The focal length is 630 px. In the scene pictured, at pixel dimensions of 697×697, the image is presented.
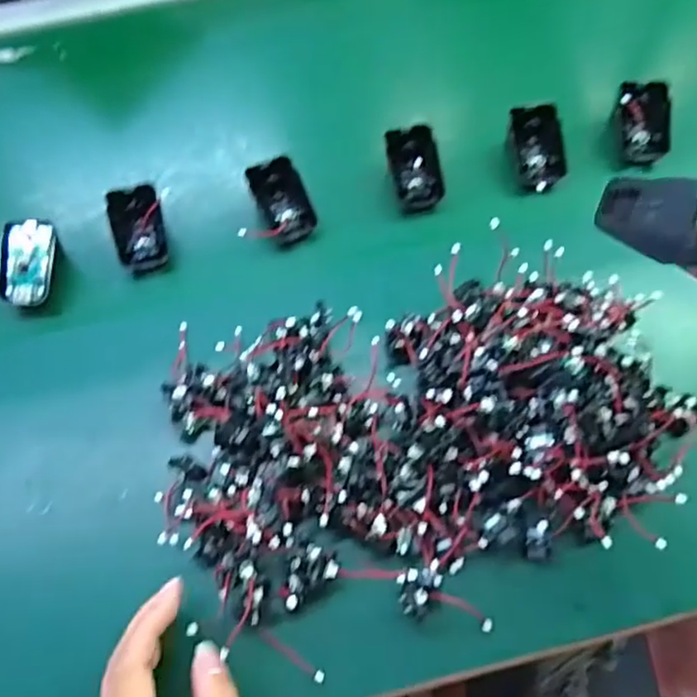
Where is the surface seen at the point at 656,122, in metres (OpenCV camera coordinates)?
(0.266, -0.196, 0.554)

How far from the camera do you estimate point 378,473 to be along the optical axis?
0.416 meters

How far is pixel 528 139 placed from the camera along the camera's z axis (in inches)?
21.59

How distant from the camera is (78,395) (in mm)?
487

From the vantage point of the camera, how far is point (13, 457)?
1.478 feet

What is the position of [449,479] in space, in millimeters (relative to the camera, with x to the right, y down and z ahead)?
(65, 85, 420)

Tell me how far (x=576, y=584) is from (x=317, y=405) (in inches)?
7.96

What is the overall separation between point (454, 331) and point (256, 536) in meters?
0.194

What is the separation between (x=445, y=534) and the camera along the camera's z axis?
41.3 centimetres

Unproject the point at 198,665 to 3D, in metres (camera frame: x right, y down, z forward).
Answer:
(-0.082, 0.172, 0.345)

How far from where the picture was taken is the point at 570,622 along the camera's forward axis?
413 millimetres

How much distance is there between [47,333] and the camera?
19.95 inches

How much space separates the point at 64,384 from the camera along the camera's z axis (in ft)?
1.607

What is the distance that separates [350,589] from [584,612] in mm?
149

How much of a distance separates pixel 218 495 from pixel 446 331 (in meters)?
0.194

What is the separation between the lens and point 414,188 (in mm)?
536
